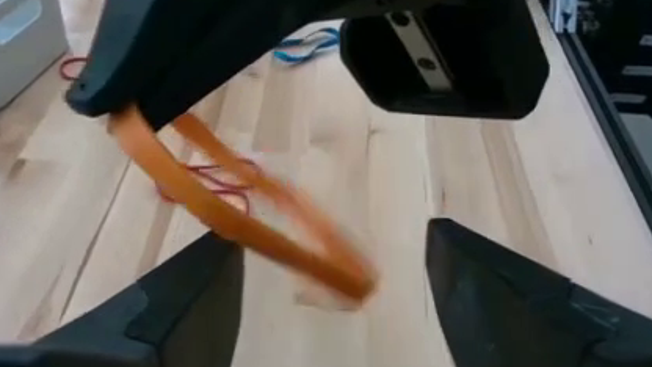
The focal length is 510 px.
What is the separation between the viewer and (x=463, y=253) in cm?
9.0

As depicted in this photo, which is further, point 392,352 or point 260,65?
point 260,65

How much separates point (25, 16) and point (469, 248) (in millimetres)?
445

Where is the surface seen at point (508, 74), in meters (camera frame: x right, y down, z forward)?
(0.054, -0.032, 0.152)

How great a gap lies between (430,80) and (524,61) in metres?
0.031

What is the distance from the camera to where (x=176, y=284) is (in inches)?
2.91

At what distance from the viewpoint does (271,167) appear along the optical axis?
374 mm

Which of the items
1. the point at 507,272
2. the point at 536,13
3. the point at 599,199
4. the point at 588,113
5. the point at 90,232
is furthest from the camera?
the point at 536,13

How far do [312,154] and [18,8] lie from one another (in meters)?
0.277

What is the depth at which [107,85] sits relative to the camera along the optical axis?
8.6 cm

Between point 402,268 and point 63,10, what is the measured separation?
0.439 m

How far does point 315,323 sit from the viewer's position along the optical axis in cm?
29.5

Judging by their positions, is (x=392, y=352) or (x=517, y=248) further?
(x=517, y=248)

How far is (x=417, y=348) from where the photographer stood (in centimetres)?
28.9

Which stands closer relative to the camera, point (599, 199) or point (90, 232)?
point (90, 232)

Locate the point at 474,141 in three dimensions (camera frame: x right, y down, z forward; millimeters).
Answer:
(114, -33, 401)

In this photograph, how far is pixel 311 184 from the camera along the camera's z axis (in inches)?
14.33

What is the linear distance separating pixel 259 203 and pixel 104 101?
0.265m

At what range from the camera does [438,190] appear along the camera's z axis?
1.203 ft

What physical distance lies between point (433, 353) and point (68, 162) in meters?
0.284

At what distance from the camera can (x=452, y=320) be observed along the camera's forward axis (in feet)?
0.316

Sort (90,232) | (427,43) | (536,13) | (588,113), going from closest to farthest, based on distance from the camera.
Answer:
(427,43) → (90,232) → (588,113) → (536,13)

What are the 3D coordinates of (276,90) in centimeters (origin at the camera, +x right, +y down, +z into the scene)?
(-4.3, -8.1, 43.3)
